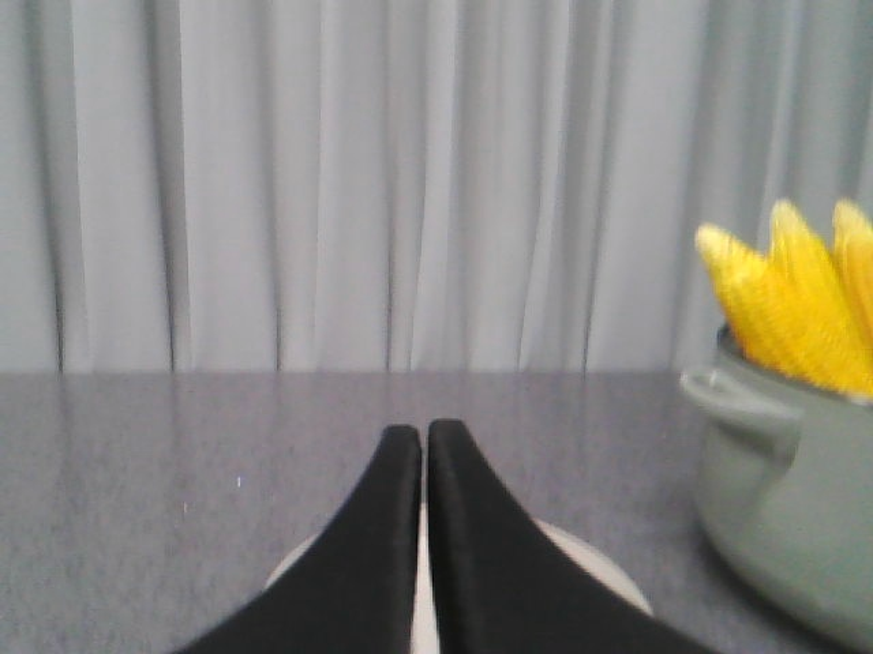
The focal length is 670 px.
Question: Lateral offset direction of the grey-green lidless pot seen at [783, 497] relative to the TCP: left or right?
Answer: right

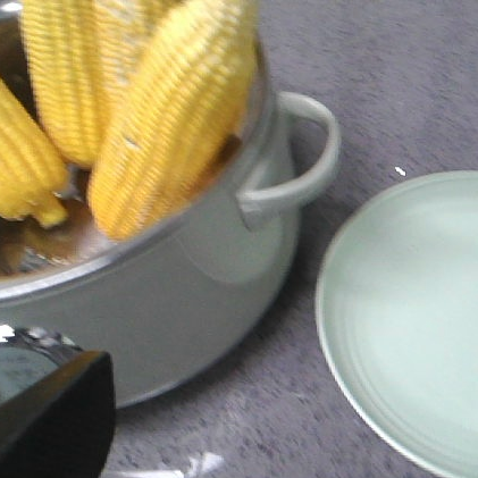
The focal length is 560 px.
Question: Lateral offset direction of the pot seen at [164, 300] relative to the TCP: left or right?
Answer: left

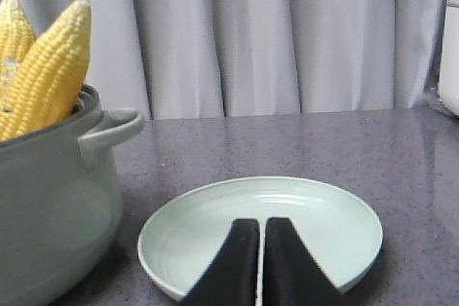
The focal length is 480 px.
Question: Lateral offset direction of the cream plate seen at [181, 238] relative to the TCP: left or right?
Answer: left

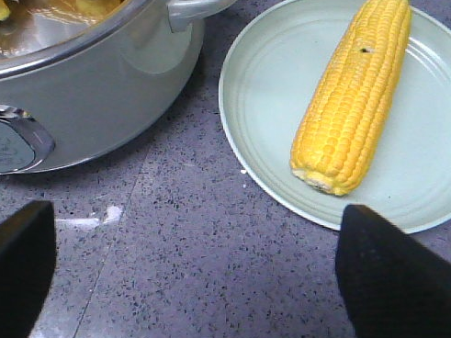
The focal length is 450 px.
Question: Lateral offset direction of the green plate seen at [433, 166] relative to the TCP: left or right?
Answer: right

